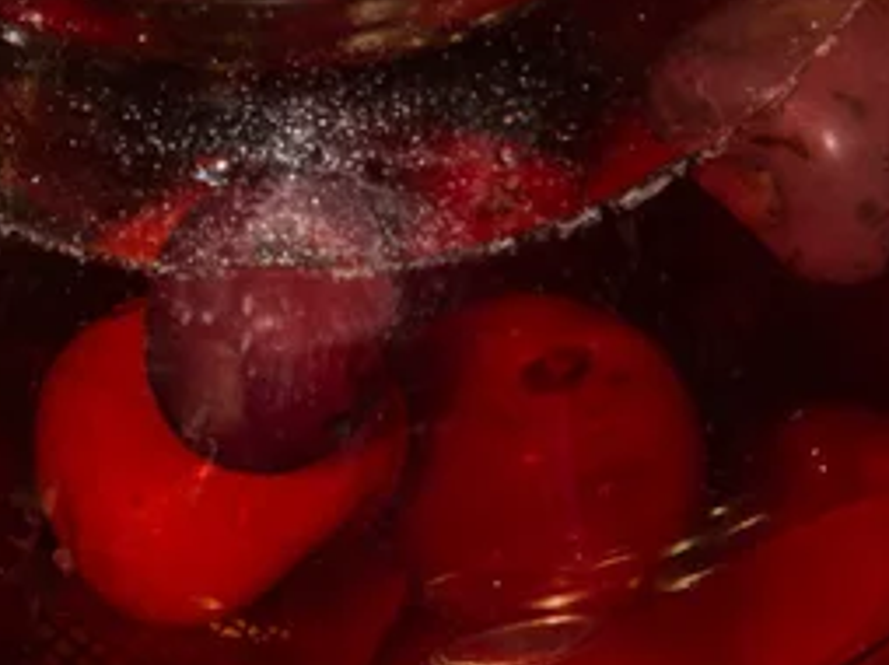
The real-world width of the red cherry at <180, 495> is close to 2.4 cm.
